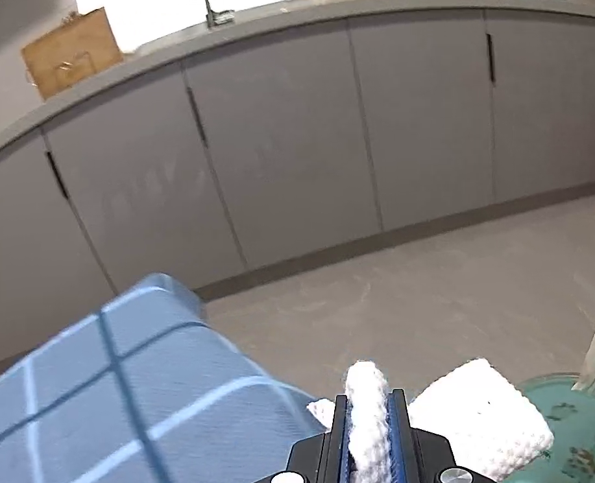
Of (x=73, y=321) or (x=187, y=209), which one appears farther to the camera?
(x=73, y=321)

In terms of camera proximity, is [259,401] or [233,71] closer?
[259,401]

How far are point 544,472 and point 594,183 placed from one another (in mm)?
1340

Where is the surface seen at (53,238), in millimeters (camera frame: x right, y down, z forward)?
(-742, -40, 1058)

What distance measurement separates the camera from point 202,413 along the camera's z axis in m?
0.249

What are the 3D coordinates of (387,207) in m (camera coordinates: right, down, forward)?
(0.264, -0.104, 1.183)

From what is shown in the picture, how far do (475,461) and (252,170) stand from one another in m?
1.019

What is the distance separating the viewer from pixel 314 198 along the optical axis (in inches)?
44.83

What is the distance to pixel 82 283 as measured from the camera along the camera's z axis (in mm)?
1138

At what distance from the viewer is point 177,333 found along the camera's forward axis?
339mm

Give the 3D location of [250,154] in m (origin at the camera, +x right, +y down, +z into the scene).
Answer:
(-0.129, -0.232, 1.054)

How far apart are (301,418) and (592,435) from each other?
0.298 meters

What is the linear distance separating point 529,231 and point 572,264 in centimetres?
21.8

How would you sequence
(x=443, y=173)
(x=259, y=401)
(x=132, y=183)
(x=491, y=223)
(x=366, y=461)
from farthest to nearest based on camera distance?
(x=491, y=223), (x=443, y=173), (x=132, y=183), (x=259, y=401), (x=366, y=461)

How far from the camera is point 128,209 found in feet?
3.494

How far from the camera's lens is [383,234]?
1.230 metres

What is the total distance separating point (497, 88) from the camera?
3.404 feet

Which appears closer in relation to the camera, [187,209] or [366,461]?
[366,461]

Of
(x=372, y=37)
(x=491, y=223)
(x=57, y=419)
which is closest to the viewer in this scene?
(x=57, y=419)

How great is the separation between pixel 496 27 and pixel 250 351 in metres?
1.146

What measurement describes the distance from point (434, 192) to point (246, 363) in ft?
3.366

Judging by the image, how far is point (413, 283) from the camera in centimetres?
109.1

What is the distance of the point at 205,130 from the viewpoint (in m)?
1.006
